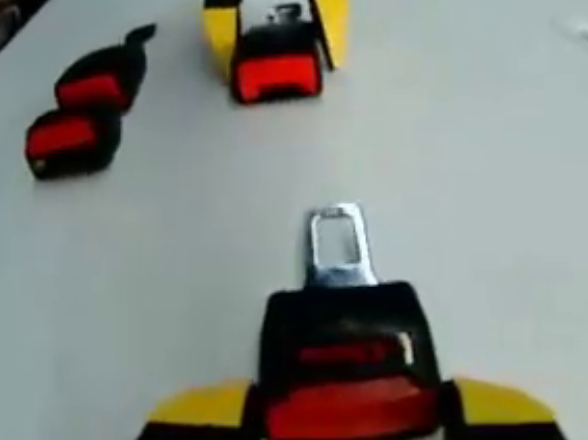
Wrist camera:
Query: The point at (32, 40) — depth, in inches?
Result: ~16.2 in.
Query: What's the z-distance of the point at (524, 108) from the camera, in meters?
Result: ~0.217 m.
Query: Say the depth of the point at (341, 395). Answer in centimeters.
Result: ~10.4 cm.
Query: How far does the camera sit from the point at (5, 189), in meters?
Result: ~0.219 m.
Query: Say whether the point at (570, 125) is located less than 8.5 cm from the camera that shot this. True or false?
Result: False.
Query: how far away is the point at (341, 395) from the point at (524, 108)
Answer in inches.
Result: ~7.7 in.
